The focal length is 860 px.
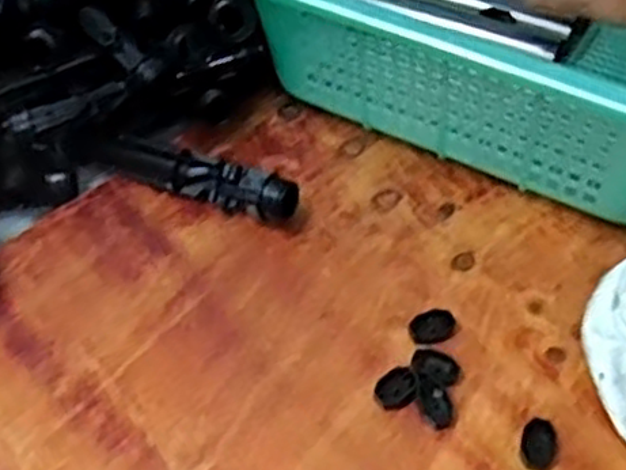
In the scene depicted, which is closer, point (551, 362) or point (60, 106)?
point (551, 362)

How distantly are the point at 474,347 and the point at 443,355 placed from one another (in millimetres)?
17

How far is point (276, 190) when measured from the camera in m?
0.44

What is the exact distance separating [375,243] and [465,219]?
5.1 centimetres

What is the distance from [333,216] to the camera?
18.25 inches

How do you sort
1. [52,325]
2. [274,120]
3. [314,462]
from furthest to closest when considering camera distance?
[274,120] > [52,325] > [314,462]

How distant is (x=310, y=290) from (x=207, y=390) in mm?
74

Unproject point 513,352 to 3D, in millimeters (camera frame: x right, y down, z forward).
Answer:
(94, 55, 409)

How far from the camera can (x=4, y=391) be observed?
0.40 metres

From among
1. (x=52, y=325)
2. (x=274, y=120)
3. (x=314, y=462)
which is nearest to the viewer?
(x=314, y=462)

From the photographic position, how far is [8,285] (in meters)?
0.44

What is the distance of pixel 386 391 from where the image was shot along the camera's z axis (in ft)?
1.29

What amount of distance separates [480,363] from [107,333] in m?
0.18

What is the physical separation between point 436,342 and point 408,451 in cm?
5.7

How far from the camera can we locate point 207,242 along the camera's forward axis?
0.46m

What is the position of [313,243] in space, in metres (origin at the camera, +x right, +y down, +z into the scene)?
(0.000, 0.005, 0.453)

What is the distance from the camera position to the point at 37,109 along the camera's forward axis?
462 mm

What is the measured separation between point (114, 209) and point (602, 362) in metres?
0.26

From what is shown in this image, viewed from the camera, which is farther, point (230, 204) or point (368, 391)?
point (230, 204)

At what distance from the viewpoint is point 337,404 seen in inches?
15.49

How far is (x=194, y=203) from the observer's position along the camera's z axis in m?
0.47

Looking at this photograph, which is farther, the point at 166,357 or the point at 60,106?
the point at 60,106

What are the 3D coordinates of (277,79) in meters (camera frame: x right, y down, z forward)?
(-0.021, -0.091, 0.507)
